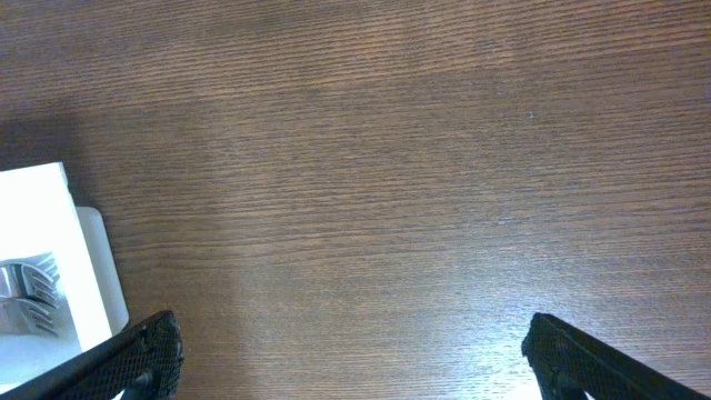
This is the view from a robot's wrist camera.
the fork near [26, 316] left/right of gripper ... left
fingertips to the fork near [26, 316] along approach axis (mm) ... 106
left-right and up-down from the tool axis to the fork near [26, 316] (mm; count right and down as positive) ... [-213, 95]
